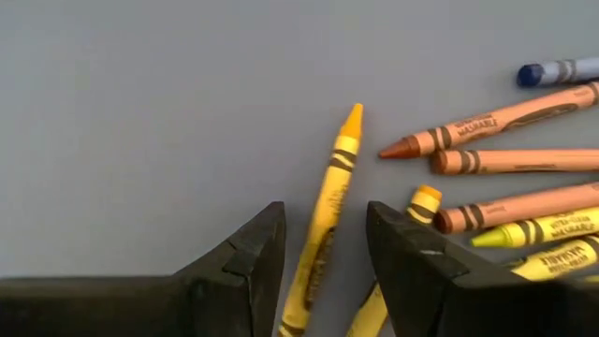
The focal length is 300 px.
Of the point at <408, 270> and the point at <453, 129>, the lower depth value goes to the point at <408, 270>.
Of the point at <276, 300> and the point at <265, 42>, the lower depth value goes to the point at <276, 300>.
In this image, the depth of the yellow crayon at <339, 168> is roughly 0.10 m.
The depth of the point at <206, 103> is 0.11 m.
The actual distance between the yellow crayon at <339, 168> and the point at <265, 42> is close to 0.06 m.
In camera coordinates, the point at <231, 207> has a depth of 0.11 m.
